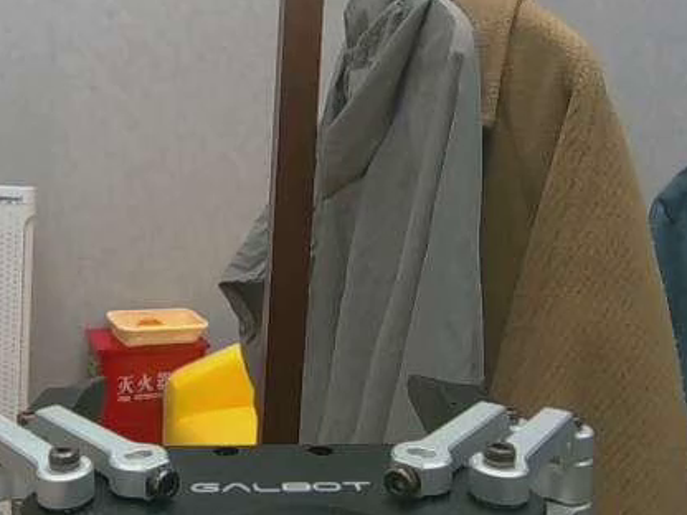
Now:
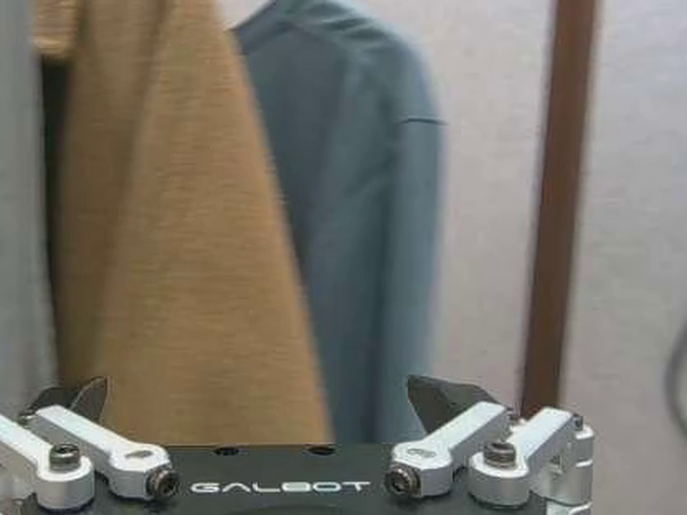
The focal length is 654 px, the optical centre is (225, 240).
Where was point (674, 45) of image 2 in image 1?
out of view
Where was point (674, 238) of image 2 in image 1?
out of view
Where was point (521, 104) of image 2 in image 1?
out of view
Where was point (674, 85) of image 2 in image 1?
out of view
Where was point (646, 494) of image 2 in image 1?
out of view
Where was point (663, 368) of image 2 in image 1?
out of view
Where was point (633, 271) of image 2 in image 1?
out of view
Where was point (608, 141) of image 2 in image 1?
out of view
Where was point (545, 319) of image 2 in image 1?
out of view
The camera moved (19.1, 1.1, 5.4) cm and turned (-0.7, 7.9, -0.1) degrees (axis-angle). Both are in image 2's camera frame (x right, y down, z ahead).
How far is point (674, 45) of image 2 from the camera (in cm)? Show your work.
Same point in image 1: out of view, so can't triangulate
Depth ~ 76.3 cm
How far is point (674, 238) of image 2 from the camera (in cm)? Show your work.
Same point in image 1: out of view, so can't triangulate
Depth ~ 77.4 cm
